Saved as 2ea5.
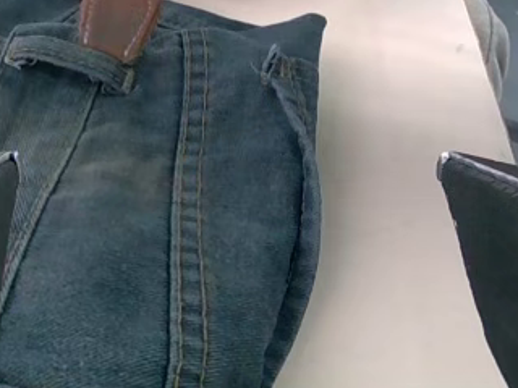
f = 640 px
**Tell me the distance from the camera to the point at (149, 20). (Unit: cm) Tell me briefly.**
Close to 25.9 cm.

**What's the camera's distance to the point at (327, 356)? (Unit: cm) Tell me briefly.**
Estimated at 20.5 cm.

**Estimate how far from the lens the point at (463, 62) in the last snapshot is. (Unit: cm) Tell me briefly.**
About 32.4 cm.

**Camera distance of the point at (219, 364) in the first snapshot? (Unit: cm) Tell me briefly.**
Approximately 17.6 cm.

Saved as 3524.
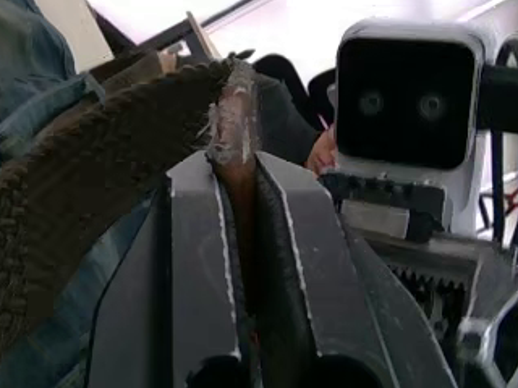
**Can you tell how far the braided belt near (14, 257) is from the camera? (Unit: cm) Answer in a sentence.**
The camera is 15.6 cm from the braided belt near (14, 257).

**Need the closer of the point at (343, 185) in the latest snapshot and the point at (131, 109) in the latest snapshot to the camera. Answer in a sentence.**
The nearer one is the point at (131, 109) in the latest snapshot.

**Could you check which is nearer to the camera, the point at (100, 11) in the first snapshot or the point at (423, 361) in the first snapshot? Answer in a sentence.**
That would be the point at (423, 361) in the first snapshot.

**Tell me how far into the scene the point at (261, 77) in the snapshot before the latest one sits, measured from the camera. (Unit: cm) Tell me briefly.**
Somewhere near 25.8 cm.

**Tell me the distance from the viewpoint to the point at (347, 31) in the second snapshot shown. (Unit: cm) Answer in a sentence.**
The camera is 20.8 cm from the point at (347, 31) in the second snapshot shown.

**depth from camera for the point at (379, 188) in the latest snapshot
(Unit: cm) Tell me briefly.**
Around 20.7 cm.

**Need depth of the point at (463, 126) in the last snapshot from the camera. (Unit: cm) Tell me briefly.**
About 20.3 cm from the camera.

